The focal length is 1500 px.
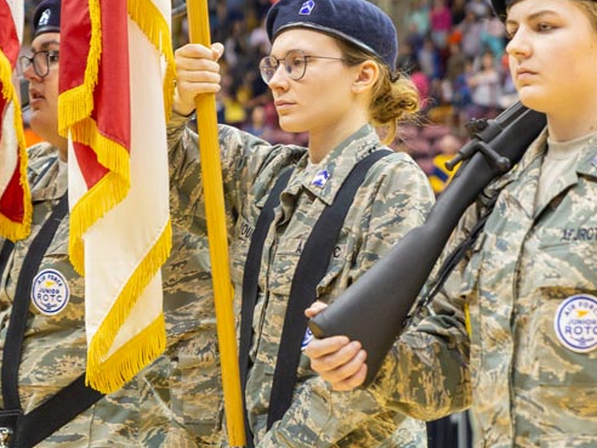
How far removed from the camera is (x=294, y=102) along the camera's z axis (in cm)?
345

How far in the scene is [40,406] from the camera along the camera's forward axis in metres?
3.84

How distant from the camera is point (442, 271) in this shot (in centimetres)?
288

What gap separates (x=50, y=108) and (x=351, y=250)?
4.30 ft

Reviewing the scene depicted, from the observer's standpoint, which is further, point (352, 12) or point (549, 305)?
point (352, 12)

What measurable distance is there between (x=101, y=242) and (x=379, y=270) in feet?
3.22

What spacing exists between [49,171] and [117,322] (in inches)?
35.7

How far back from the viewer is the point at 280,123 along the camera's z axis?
351 cm

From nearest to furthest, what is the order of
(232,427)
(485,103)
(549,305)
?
1. (549,305)
2. (232,427)
3. (485,103)

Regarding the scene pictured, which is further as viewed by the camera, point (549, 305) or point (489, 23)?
point (489, 23)

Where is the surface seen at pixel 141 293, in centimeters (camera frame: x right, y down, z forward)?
(-37, 16, 352)

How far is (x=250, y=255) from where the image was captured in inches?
136

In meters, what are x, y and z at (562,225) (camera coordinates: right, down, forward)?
(0.47, 0.00, 2.66)

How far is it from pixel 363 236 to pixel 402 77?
60 centimetres

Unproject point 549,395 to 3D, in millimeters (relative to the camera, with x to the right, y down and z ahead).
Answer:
(430, 294, 2587)

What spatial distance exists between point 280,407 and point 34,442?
2.90 feet

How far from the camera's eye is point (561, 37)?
2.71m

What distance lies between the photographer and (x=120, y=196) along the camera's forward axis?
349cm

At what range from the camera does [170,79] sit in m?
3.62

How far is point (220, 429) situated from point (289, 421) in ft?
1.85

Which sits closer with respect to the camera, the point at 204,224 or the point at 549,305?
the point at 549,305

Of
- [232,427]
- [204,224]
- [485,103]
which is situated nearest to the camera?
[232,427]

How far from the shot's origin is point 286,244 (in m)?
3.36
